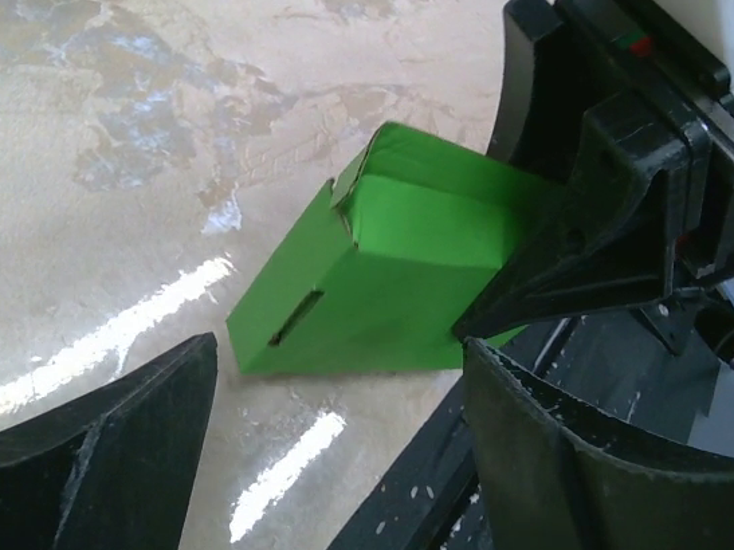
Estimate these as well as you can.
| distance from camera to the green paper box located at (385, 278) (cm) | 16.2 |
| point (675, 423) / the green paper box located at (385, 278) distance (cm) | 30.1 |
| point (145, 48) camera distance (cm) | 26.1 |
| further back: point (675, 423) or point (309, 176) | point (675, 423) |
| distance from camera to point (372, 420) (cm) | 24.8 |
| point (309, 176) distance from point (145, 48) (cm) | 10.4 |
